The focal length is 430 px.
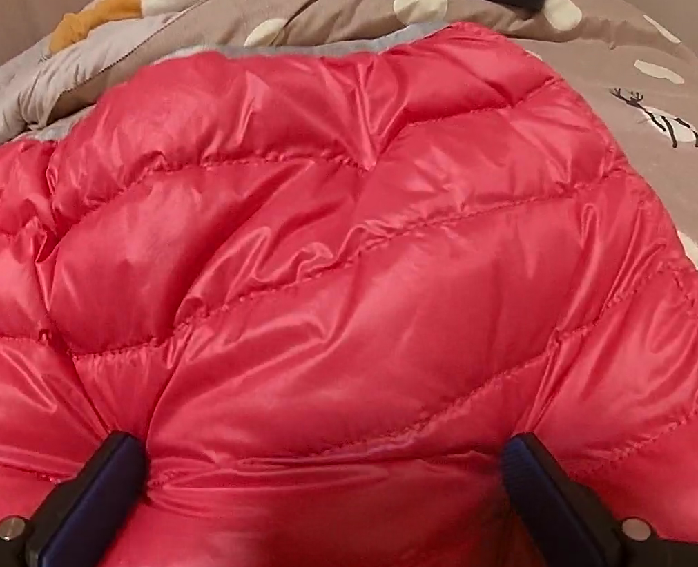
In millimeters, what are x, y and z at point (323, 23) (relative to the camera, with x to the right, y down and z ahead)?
(-24, -292, 412)

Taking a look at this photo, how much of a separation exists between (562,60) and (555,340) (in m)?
0.40

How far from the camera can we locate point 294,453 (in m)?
0.09

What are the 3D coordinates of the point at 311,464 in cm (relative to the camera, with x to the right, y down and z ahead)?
(-0.8, 4.2, 9.2)

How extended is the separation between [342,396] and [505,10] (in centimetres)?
50.8

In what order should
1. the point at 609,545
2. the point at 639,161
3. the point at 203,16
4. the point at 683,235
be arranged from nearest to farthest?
the point at 609,545
the point at 683,235
the point at 639,161
the point at 203,16

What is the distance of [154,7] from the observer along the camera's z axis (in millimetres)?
515

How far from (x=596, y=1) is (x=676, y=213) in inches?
17.80

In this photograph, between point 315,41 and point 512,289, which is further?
point 315,41

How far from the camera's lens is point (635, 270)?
105mm

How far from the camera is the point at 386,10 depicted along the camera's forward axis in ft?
1.34

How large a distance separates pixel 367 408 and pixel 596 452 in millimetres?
65

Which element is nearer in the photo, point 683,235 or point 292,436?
point 292,436

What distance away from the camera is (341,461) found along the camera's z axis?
9.3cm

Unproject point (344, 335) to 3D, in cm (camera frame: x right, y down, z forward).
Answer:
(-0.1, 1.2, 9.4)

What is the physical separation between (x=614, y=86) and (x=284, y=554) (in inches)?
16.68

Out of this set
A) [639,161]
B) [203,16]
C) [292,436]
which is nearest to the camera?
[292,436]

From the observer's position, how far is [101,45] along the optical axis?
41.6cm

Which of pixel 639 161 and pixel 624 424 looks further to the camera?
pixel 639 161

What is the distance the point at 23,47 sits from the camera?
95.4 centimetres

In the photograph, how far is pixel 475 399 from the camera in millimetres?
100

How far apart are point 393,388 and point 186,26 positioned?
0.47 metres

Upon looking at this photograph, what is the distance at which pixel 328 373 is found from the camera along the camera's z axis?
0.305 feet
